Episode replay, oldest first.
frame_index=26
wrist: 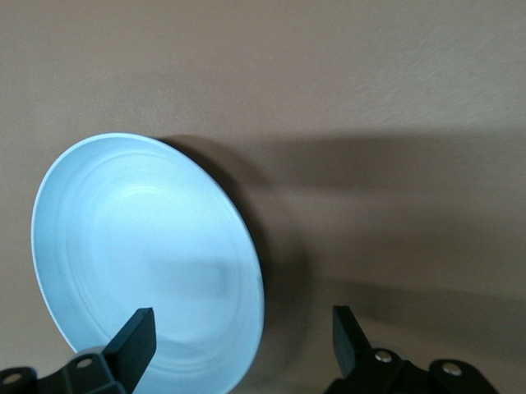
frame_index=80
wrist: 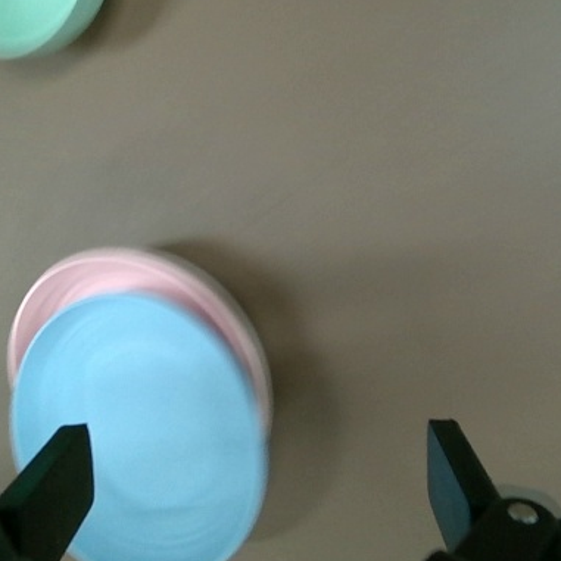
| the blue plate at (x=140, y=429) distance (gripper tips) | 22.6 cm. |
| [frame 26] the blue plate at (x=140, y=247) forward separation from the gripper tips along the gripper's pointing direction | 8.3 cm. |
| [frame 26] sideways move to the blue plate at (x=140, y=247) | Left by 8.4 cm. |
